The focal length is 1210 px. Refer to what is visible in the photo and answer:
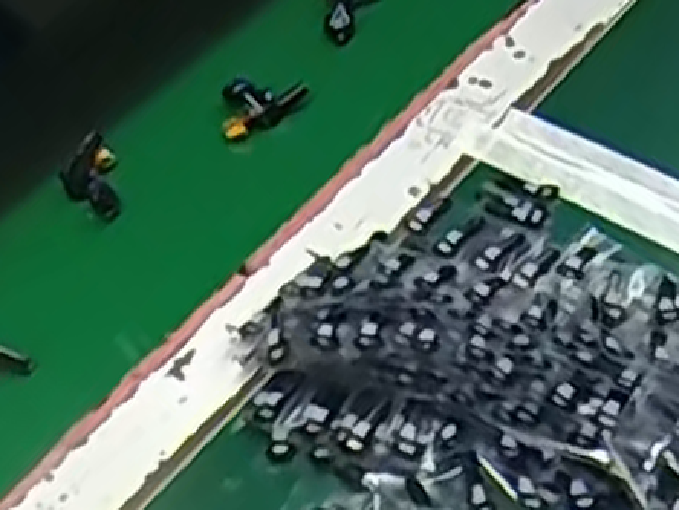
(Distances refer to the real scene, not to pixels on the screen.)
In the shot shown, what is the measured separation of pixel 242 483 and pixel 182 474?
0.89 inches

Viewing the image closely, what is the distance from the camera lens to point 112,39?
3.775 feet

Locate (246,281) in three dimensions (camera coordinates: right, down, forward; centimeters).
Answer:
(-3.8, 1.1, 49.8)

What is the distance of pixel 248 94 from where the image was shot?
55.2cm

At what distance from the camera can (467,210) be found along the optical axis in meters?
0.500

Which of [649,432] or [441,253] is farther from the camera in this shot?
[441,253]

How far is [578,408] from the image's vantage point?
40.4 centimetres

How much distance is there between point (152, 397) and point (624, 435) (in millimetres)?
182

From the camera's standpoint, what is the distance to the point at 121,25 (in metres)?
1.154

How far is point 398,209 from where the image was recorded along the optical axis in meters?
0.510

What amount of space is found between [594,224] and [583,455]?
4.65 inches

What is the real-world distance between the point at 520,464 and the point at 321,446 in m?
0.072

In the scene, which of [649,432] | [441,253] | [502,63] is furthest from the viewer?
[502,63]

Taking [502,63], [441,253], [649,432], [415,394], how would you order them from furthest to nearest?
1. [502,63]
2. [441,253]
3. [415,394]
4. [649,432]

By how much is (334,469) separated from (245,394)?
0.046 metres

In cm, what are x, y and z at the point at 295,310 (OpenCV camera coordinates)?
(-1.6, 2.1, 45.3)

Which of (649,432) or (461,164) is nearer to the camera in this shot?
(649,432)

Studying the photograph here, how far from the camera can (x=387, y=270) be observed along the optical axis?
457 mm

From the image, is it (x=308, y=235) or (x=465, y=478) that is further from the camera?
(x=308, y=235)

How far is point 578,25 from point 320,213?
16.2 centimetres

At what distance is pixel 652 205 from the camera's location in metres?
0.495

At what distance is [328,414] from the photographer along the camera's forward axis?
43.8cm

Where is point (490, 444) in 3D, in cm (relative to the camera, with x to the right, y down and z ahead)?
(5.2, 6.5, 41.3)
